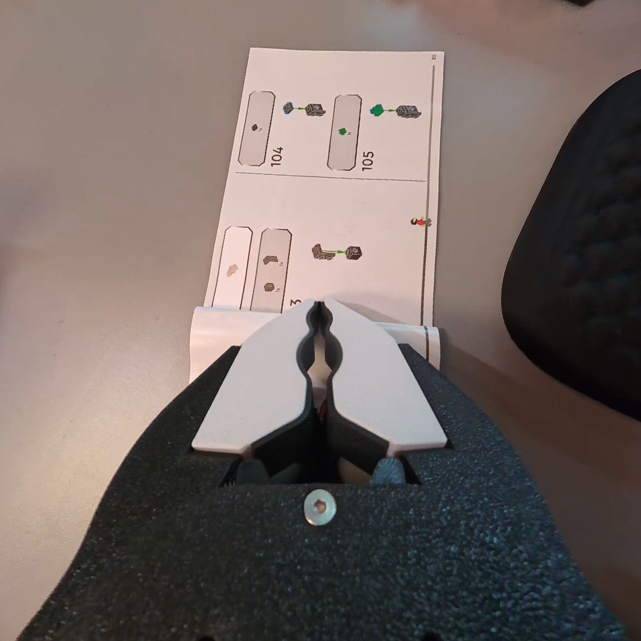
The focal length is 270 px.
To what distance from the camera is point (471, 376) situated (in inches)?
5.39

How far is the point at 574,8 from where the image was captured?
6.72 inches

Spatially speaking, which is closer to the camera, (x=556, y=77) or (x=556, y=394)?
(x=556, y=394)

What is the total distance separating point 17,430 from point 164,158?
17.9 cm

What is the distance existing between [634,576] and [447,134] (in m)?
0.235

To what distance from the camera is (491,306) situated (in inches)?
5.61

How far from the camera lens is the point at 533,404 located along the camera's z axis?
0.132m

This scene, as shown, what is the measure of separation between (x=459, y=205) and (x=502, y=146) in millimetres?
46

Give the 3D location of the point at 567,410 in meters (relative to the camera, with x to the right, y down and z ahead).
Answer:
(0.120, 0.044, 0.131)

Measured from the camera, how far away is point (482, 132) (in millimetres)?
161

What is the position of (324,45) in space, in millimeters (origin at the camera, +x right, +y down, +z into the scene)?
(2, -183, 179)

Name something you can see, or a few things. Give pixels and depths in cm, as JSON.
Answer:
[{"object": "matt paper booklet", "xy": [333, 194], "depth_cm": 16.0}]

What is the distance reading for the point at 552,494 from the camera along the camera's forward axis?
12.5 centimetres

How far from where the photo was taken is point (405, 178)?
159 millimetres

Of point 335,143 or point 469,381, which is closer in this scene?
point 469,381

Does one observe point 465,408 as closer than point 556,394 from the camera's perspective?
Yes

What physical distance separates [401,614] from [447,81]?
24.1 cm

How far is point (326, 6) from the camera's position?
0.607ft
